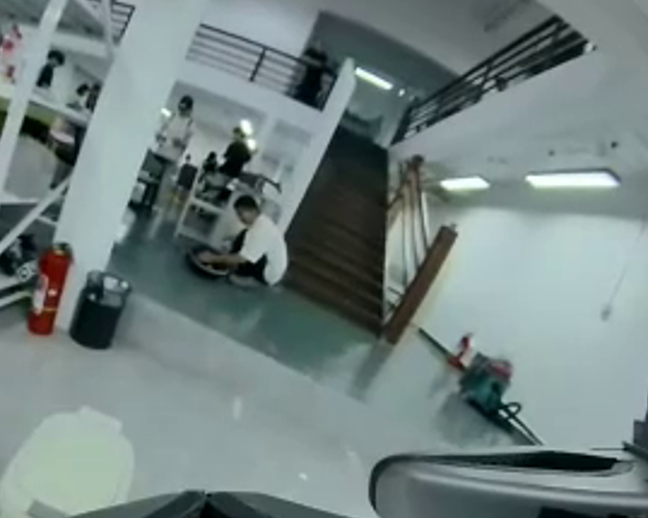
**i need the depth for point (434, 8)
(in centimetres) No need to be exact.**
About 619 cm.

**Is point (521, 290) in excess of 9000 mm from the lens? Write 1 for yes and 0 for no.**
0

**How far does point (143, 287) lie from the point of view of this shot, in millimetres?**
About 1716 mm.

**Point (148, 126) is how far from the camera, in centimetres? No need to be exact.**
About 148 cm.

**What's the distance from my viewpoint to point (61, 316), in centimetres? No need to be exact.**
About 139 cm.

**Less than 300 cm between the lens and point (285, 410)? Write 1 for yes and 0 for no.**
1

